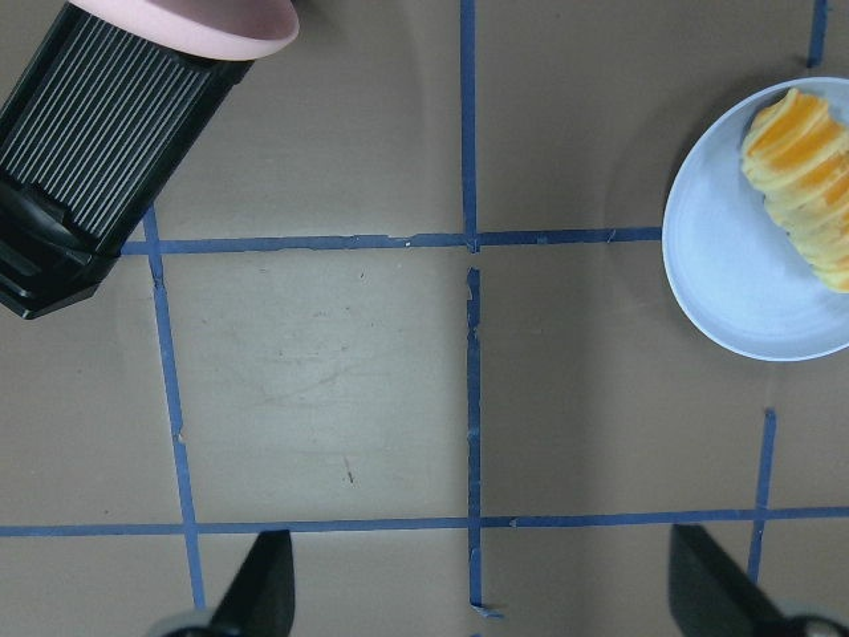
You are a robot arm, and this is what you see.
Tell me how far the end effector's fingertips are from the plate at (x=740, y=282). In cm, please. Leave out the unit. 38.6
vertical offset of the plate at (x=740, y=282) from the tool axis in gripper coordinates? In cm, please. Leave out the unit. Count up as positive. 5.2
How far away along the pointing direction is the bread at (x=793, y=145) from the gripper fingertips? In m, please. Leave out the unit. 0.259
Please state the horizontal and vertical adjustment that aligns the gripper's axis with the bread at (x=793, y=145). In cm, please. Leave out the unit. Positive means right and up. (22.4, 14.4)
